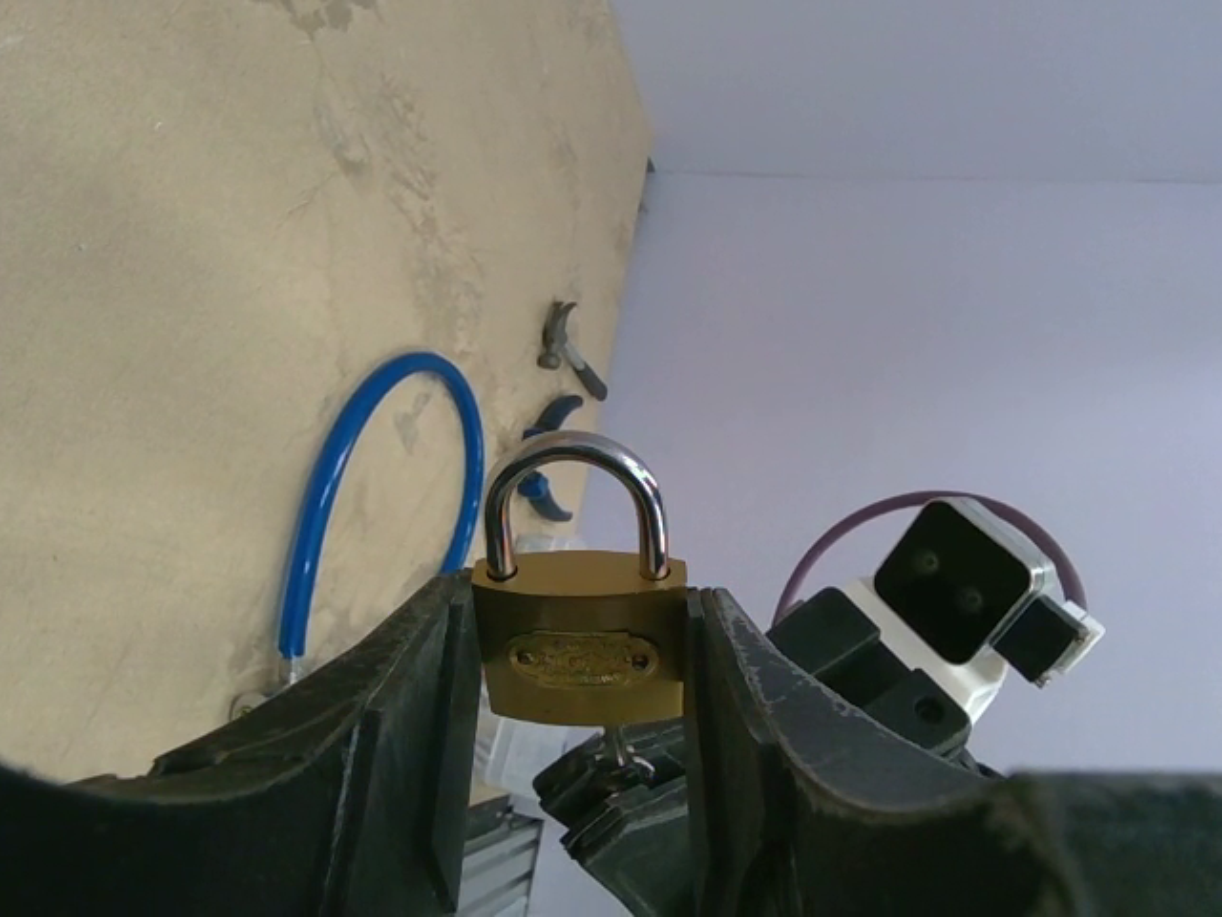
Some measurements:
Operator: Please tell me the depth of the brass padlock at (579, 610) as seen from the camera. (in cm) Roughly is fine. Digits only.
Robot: 13
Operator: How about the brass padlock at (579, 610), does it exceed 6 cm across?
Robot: Nope.
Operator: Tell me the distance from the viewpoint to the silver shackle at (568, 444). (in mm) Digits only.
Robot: 127
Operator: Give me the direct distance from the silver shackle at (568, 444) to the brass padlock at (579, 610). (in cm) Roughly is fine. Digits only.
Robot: 3
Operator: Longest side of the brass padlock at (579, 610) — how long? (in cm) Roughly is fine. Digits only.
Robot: 5
